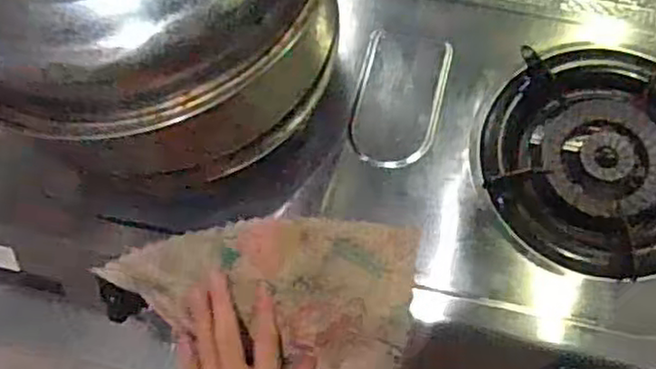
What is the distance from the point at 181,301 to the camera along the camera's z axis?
23.66 inches

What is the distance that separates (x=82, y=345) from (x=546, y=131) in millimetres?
1080

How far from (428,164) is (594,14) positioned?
31.6 centimetres

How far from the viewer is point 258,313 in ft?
1.923

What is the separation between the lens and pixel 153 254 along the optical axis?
0.603 metres

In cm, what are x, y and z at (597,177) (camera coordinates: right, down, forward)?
(24.4, -0.6, 58.9)

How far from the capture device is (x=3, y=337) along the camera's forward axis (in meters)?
1.338

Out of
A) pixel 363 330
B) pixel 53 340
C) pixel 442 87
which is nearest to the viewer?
pixel 363 330

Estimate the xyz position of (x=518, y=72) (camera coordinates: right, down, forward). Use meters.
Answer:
(0.182, -0.107, 0.632)

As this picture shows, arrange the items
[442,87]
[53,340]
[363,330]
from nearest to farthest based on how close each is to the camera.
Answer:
[363,330] < [442,87] < [53,340]

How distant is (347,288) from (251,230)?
0.098 metres

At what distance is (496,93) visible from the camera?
0.627 m

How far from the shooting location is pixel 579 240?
574 mm

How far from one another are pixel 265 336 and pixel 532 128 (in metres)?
0.305

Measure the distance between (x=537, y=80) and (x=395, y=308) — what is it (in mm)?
255

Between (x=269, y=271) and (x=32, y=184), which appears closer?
(x=269, y=271)

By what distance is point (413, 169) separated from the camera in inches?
24.09

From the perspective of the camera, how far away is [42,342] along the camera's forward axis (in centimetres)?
135.6

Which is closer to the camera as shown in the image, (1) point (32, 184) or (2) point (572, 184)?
(2) point (572, 184)

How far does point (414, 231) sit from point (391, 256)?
30mm

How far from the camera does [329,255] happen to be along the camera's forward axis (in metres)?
0.585

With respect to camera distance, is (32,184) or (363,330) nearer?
(363,330)

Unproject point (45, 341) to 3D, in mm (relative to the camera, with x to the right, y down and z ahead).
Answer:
(-533, 300, 1358)
